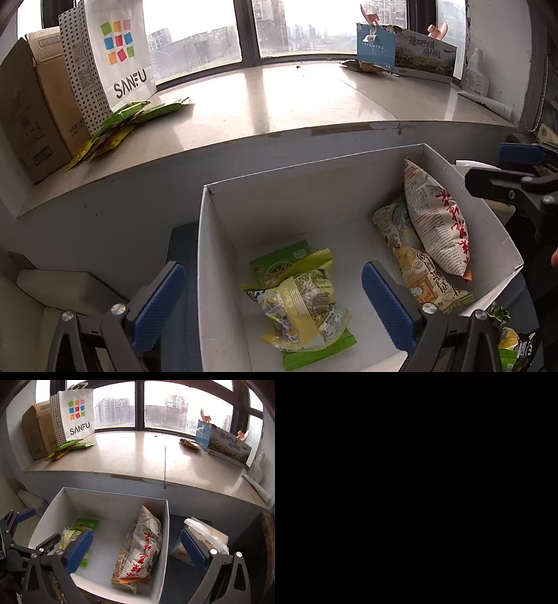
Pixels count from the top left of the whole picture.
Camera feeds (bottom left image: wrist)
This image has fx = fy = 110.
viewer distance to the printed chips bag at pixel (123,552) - 213 mm.
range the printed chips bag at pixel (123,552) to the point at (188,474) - 266 mm.
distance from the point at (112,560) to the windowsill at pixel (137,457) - 317 mm.
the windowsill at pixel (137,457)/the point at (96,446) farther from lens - The point at (96,446).
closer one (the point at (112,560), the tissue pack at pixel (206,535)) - The tissue pack at pixel (206,535).
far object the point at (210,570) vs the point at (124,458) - The point at (124,458).
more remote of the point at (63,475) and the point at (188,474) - The point at (63,475).
